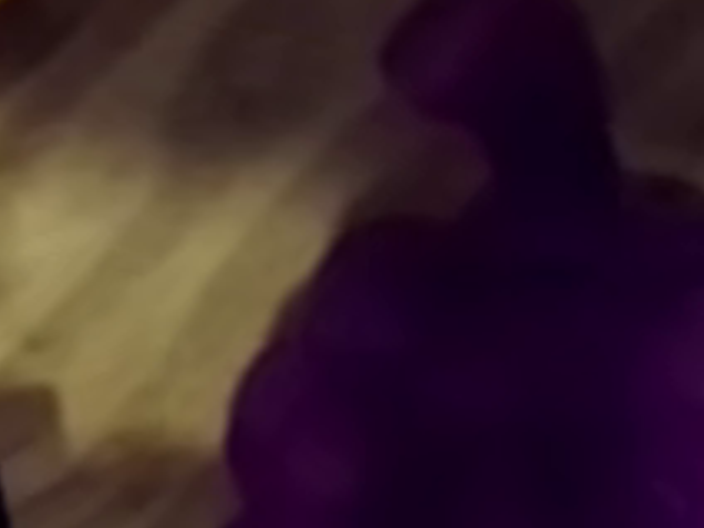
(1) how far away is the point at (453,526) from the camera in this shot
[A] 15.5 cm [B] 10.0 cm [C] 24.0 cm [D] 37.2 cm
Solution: [B]
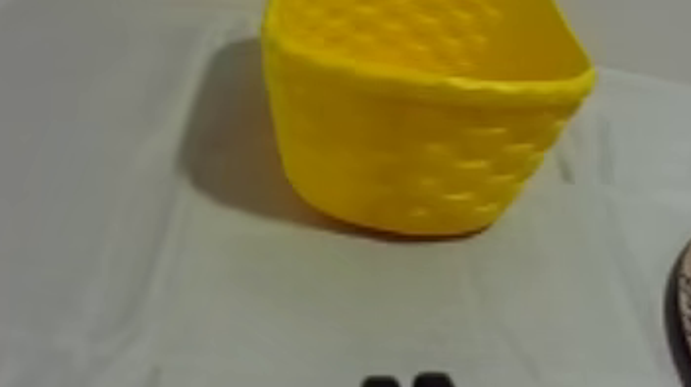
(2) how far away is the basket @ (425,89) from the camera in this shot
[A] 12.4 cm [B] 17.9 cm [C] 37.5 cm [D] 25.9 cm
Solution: [C]
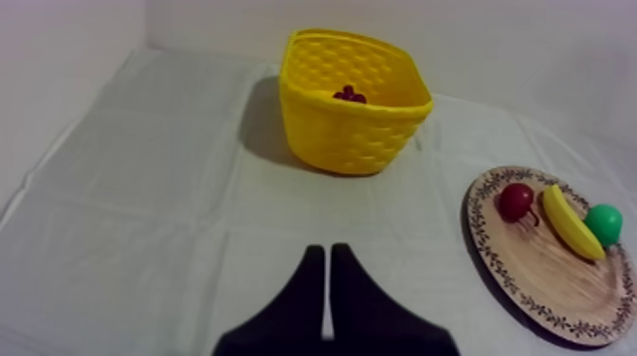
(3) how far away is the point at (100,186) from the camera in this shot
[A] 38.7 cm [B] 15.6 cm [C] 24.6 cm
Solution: [A]
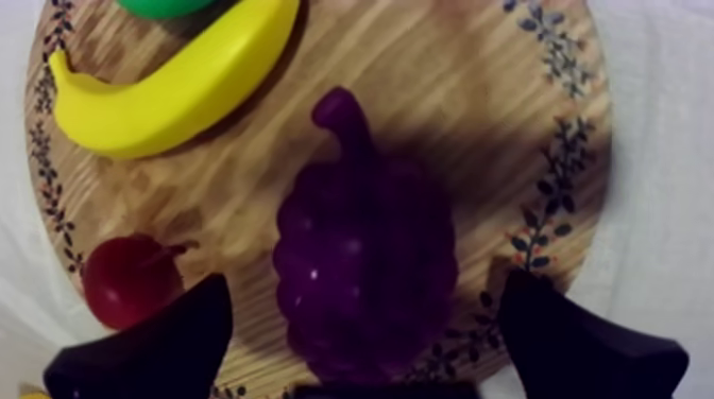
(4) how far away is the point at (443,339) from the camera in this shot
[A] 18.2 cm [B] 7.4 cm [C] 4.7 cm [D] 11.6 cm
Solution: [A]
